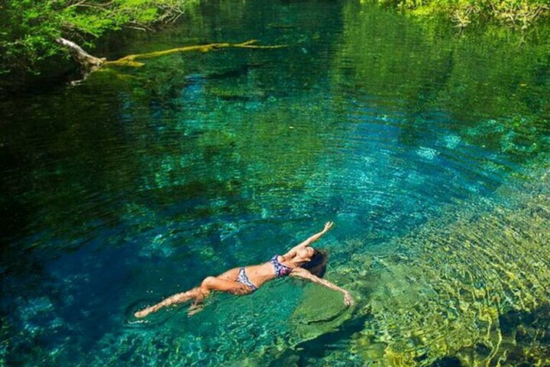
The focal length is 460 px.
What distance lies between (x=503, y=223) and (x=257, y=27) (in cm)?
3041

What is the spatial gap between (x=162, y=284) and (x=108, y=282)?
956 mm

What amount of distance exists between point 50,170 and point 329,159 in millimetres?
7396

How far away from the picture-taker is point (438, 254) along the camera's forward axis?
8945mm

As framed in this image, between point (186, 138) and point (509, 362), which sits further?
point (186, 138)

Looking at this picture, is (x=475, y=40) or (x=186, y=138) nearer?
(x=186, y=138)

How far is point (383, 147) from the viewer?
13.5 meters

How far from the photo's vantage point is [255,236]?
9.59m

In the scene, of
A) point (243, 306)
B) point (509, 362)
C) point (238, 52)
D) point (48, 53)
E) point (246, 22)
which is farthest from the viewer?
point (246, 22)

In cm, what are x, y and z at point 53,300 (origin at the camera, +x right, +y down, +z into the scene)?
(-370, 196, 771)

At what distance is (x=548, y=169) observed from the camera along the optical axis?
1233 centimetres

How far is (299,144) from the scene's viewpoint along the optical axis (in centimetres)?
1373

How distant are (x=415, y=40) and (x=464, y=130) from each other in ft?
52.3

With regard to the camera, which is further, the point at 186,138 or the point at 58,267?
the point at 186,138

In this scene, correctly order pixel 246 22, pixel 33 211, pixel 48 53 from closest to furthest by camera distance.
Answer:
pixel 33 211
pixel 48 53
pixel 246 22

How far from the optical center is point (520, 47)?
26.3 meters

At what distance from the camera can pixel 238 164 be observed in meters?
12.6

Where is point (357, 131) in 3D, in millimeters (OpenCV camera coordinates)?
(2617, -1628, 14547)

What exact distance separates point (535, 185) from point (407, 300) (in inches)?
234

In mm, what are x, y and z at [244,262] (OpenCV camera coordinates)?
(-599, 1531, 8922)

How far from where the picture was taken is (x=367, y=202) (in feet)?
35.4

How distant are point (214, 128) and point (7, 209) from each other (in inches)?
266

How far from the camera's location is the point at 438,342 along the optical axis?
6.98m
